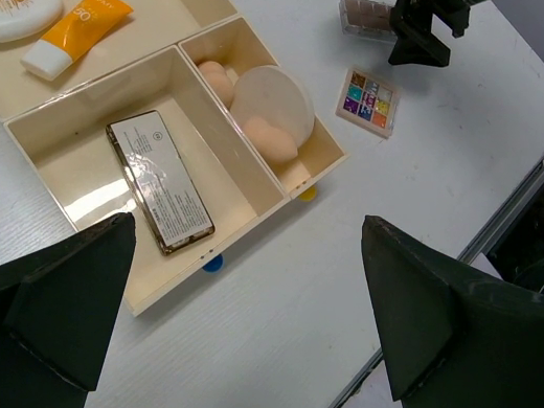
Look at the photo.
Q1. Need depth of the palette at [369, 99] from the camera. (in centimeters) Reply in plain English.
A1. It's roughly 48.6 cm from the lens.

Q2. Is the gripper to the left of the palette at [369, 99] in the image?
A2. yep

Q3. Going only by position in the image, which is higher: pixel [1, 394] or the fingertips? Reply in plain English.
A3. The fingertips are higher in the image.

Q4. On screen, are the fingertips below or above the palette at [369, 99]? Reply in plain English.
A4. In the shot, the fingertips are below the palette at [369, 99].

